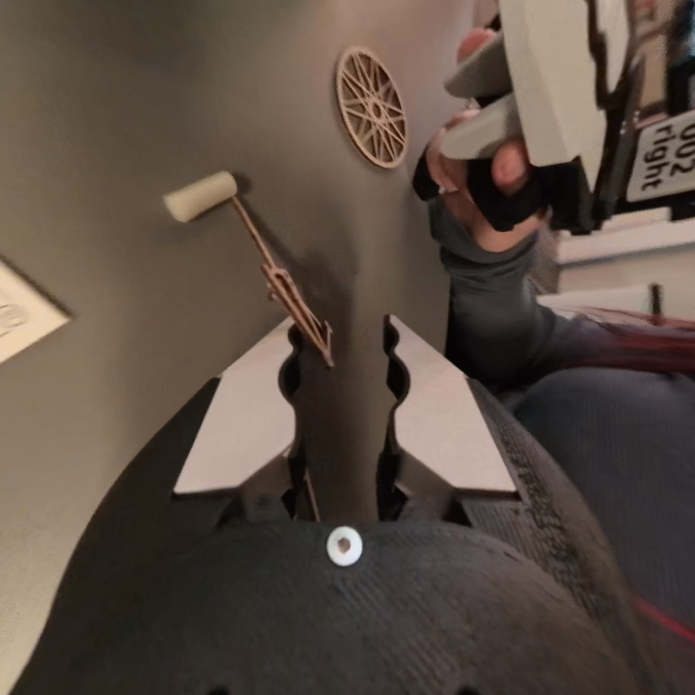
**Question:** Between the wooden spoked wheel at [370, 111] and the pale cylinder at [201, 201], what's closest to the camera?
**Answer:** The pale cylinder

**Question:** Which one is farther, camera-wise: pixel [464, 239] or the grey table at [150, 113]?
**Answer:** Pixel [464, 239]

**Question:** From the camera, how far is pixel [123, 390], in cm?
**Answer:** 11cm

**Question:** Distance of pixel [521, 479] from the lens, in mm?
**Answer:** 65mm

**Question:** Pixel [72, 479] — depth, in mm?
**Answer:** 98mm

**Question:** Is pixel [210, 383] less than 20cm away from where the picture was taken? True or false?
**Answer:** True

